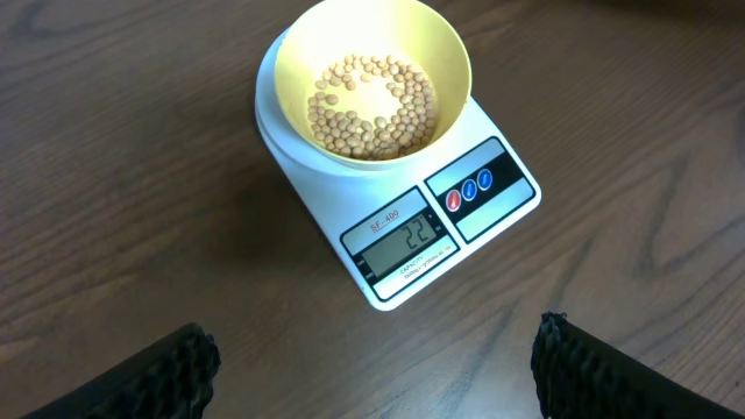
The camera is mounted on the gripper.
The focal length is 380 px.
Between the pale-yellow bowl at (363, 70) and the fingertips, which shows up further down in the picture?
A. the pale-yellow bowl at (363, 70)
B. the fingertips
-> B. the fingertips
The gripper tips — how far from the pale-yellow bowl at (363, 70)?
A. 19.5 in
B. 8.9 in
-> B. 8.9 in
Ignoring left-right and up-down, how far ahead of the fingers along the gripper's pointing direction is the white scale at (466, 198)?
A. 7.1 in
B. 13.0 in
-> A. 7.1 in
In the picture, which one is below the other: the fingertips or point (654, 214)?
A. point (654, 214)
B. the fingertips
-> B. the fingertips
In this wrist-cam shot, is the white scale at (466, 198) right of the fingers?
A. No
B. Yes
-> B. Yes
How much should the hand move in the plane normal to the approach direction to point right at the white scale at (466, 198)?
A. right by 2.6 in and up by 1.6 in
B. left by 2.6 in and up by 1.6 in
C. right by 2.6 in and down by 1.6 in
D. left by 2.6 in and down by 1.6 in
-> C. right by 2.6 in and down by 1.6 in
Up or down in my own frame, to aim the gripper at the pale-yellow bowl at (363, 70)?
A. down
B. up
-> B. up
